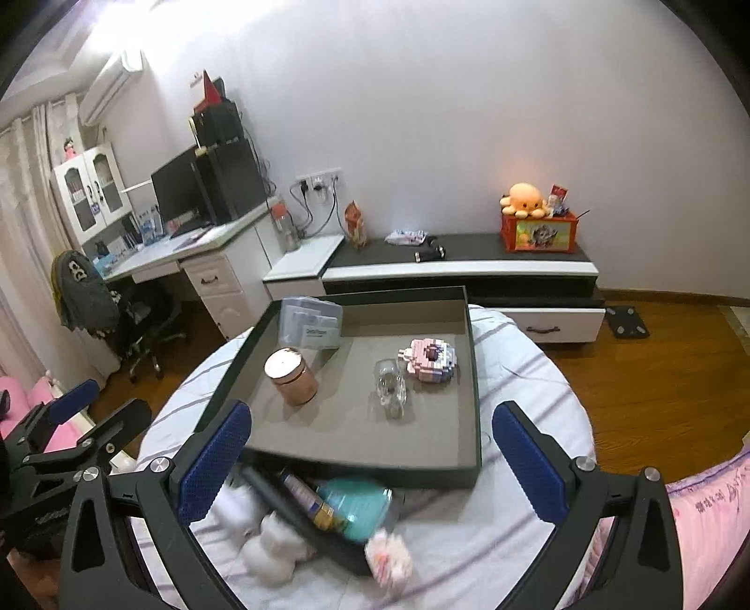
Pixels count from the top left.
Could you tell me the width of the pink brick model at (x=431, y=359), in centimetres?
5.8
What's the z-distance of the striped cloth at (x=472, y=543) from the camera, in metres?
0.171
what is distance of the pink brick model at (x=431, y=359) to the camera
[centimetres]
31.5
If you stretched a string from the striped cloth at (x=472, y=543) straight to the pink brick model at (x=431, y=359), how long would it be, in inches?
7.8
